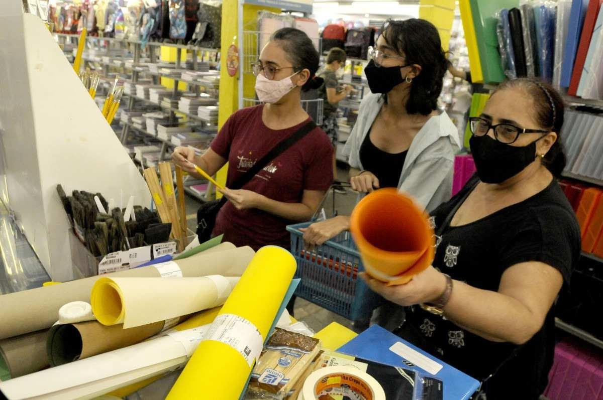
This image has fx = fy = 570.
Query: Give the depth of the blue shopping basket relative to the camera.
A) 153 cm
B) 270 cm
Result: A
